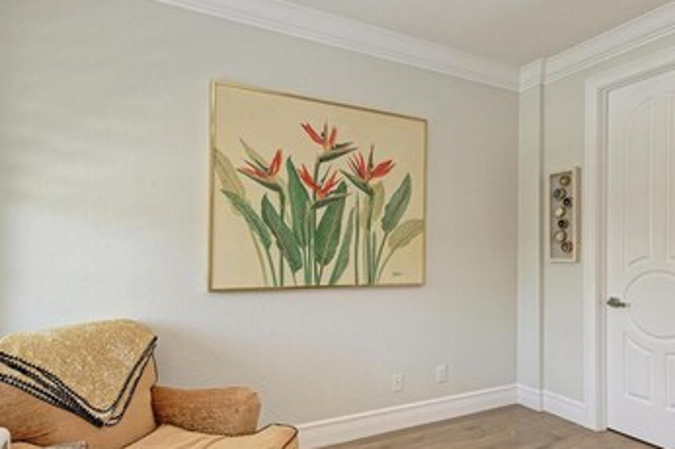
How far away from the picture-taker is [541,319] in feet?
11.3

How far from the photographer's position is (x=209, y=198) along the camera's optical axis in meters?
2.61

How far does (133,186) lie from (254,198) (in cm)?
60

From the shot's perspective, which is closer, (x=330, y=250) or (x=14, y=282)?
(x=14, y=282)

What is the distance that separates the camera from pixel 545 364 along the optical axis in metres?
3.40

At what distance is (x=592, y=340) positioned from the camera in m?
3.08

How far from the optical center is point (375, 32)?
3.09 m

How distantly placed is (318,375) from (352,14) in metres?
2.12

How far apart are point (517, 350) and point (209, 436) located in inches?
96.1

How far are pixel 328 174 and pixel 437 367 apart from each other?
1.50 meters

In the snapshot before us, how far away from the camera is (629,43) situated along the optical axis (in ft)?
9.67

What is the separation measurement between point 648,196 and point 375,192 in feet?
5.35

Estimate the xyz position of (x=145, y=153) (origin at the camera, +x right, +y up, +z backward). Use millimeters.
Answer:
(-935, 343, -2501)

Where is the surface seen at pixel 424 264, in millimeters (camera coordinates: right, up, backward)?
(585, -272, -3217)

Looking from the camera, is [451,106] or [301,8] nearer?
[301,8]

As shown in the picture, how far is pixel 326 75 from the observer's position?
298cm

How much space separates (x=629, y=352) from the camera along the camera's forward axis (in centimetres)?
293

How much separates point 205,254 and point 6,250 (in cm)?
85

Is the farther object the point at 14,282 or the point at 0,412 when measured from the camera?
the point at 14,282

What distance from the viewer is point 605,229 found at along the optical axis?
309 cm

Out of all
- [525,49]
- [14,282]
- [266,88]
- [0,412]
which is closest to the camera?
[0,412]

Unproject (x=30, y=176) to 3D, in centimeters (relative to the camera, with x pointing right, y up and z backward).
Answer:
(-135, 20, -228)

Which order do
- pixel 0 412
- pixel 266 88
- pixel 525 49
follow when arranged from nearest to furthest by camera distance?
pixel 0 412
pixel 266 88
pixel 525 49
